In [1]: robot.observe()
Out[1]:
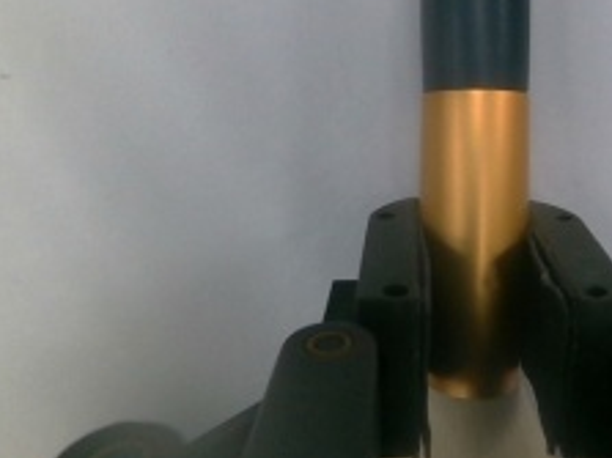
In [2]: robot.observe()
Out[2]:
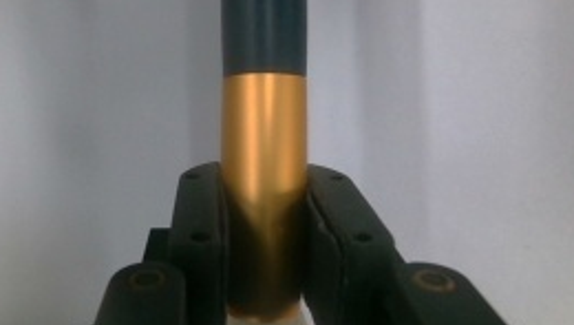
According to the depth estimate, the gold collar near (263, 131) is 77 millimetres from the camera.
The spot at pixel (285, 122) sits 78 millimetres from the camera.
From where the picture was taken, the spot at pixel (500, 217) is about 162 millimetres away.
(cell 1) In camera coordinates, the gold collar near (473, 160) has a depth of 72 millimetres.
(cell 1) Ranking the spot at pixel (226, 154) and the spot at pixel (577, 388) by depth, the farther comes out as the spot at pixel (226, 154).
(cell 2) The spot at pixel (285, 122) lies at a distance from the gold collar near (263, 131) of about 4 millimetres.
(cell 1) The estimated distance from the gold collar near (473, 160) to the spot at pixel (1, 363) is 108 millimetres.
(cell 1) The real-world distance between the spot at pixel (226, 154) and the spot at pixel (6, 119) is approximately 43 millimetres.
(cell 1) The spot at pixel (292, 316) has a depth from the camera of 118 millimetres.
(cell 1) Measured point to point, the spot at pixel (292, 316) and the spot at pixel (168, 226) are 29 millimetres apart.
